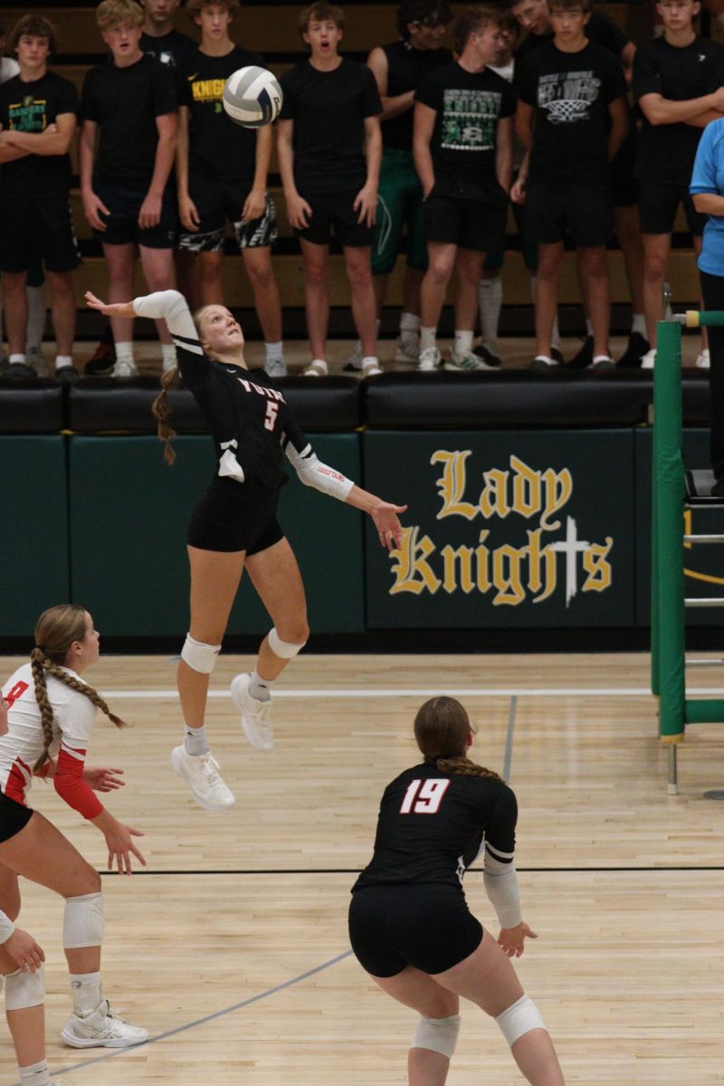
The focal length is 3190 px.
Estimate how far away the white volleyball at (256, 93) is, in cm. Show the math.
Opposite edges: (252, 65), (252, 129)
True size ≈ 28.9 cm
Size in the image = 129 − 65 = 64 px
Distance = focal length × true size / size in the image = 3190 × 28.9 / 64 = 1440.5 cm
